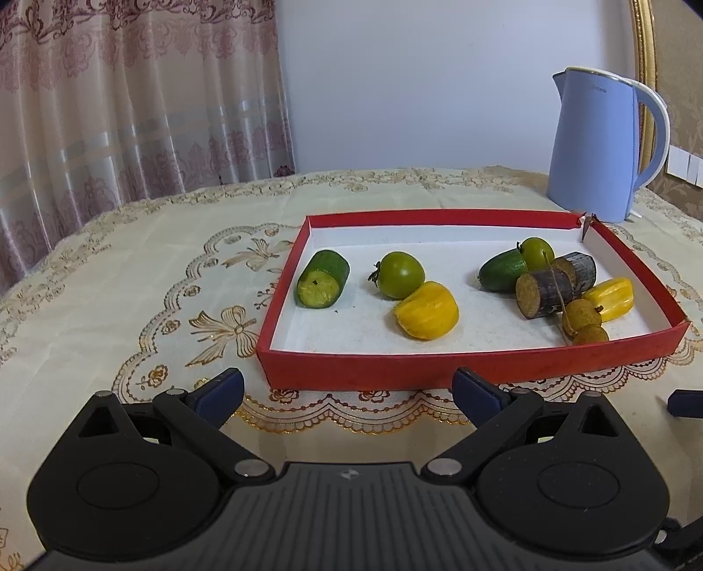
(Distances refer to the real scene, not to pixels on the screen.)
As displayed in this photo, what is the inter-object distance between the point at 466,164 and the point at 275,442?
1115 mm

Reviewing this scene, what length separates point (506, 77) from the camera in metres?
0.80

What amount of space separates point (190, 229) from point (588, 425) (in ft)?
1.51

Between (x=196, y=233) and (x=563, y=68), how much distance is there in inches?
43.14

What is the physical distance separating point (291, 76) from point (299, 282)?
1.17m

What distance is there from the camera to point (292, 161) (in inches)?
49.62

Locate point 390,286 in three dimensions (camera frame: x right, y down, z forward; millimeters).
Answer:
(29, -4, 234)

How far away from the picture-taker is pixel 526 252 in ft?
0.82

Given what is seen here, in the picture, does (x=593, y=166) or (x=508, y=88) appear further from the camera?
(x=508, y=88)

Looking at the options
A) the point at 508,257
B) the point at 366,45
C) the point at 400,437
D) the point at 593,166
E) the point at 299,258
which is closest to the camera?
the point at 400,437

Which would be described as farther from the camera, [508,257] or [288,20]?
[288,20]

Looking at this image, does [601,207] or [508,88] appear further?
[508,88]

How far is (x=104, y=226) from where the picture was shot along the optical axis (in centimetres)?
47.2

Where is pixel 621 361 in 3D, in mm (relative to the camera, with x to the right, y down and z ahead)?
(183, 47, 162)

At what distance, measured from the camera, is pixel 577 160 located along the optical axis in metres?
0.37

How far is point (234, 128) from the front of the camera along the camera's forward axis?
3.324ft

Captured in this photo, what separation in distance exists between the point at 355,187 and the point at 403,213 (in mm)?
198

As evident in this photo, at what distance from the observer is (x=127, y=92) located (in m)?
0.62

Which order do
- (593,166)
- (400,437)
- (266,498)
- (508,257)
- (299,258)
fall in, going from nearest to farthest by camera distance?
(266,498), (400,437), (508,257), (299,258), (593,166)

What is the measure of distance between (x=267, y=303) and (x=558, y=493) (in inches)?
9.47

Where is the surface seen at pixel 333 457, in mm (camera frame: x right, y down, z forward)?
(-8, 82, 148)

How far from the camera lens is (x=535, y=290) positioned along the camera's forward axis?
203mm

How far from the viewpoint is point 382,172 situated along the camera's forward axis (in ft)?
1.80
